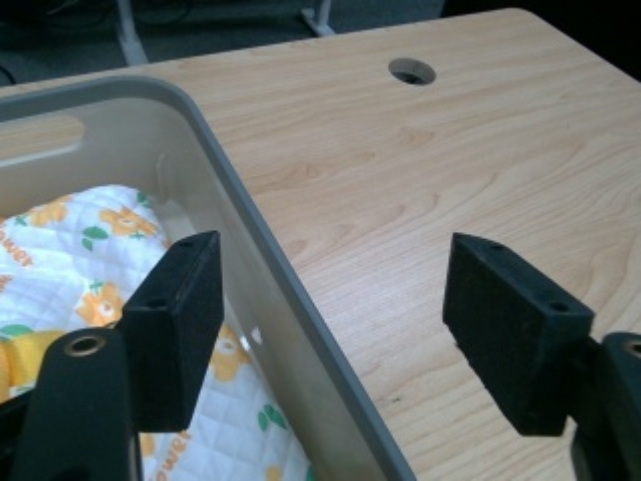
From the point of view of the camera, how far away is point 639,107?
47.1 cm

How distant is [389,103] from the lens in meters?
0.404

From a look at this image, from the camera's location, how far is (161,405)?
0.238ft

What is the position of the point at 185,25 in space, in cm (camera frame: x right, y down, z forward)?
(-48.6, -77.4, 151.9)

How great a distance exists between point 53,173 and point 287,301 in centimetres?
16.3

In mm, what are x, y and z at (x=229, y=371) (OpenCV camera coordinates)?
(-41, 59, 192)

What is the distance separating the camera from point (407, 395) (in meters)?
0.241

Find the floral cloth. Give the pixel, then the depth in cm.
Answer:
(79,249), 21.6 cm

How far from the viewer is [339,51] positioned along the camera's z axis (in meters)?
0.445

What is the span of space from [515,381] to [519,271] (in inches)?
0.80

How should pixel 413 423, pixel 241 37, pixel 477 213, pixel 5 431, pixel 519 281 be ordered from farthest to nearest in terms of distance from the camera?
pixel 241 37 > pixel 477 213 > pixel 413 423 > pixel 519 281 > pixel 5 431

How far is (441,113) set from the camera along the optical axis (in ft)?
1.338

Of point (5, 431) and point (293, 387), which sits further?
point (293, 387)

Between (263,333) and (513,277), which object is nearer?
(513,277)

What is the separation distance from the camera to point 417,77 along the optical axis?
446mm

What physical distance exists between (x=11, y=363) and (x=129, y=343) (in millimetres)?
133

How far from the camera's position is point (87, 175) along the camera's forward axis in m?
0.246

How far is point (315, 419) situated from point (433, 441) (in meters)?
0.081
